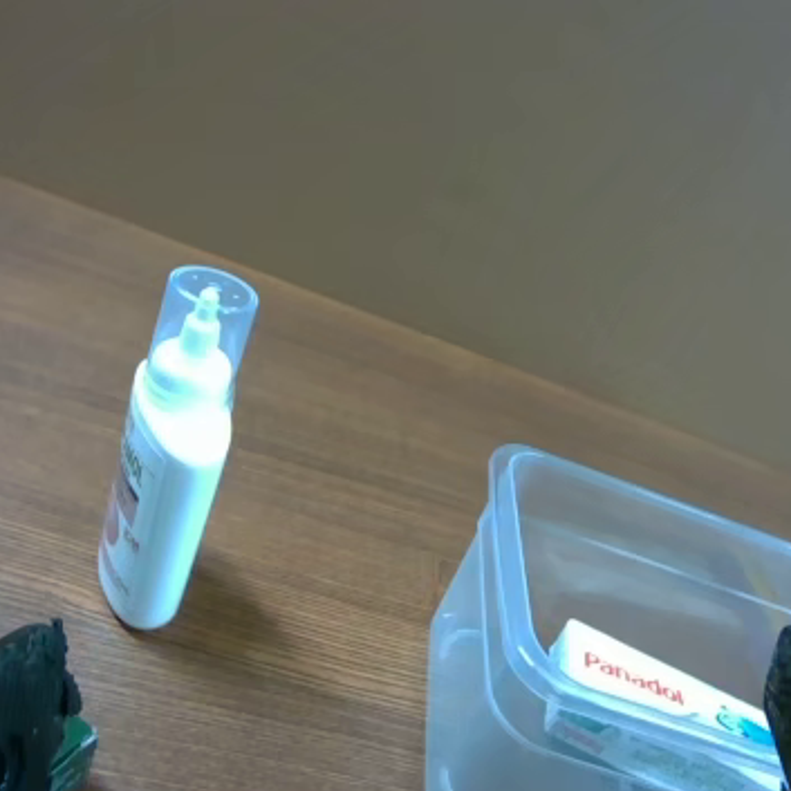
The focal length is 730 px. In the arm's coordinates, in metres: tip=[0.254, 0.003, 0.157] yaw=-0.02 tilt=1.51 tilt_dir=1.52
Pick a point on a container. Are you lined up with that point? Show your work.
Container: at (592, 550)
Spot straight below the gripper: below the picture
Gap right in the picture ≈ 0.133 m
Gap up in the picture ≈ 0.198 m
Picture right, in the arm's axes = (cos(yaw), sin(yaw)) = (cos(-0.02), sin(-0.02)) = (1.000, -0.020)
Picture up, in the arm's axes = (-sin(yaw), cos(yaw)) = (0.020, 1.000)
Move = gap right × picture right + gap up × picture up = 0.133 × (1.000, -0.020) + 0.198 × (0.020, 1.000) = (0.137, 0.195) m
Target = tip + move = (0.254, 0.003) + (0.137, 0.195) = (0.391, 0.198) m
Length of the move = √(0.137² + 0.195²) = 0.238 m
Lined up (within 0.02 m)? 0.238 ≥ 0.02, so no
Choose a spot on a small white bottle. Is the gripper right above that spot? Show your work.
Small white bottle: at (180, 411)
Spot straight below the gripper: below the picture
Gap right in the picture ≈ -0.057 m
Gap up in the picture ≈ 0.144 m
Picture right, in the arm's axes = (cos(yaw), sin(yaw)) = (cos(-0.02), sin(-0.02)) = (1.000, -0.020)
Picture up, in the arm's axes = (-sin(yaw), cos(yaw)) = (0.020, 1.000)
Move = gap right × picture right + gap up × picture up = -0.057 × (1.000, -0.020) + 0.144 × (0.020, 1.000) = (-0.054, 0.145) m
Target = tip + move = (0.254, 0.003) + (-0.054, 0.145) = (0.200, 0.148) m
Length of the move = √((-0.054)² + 0.145²) = 0.155 m
Lined up (within 0.02 m)? 0.155 ≥ 0.02, so no
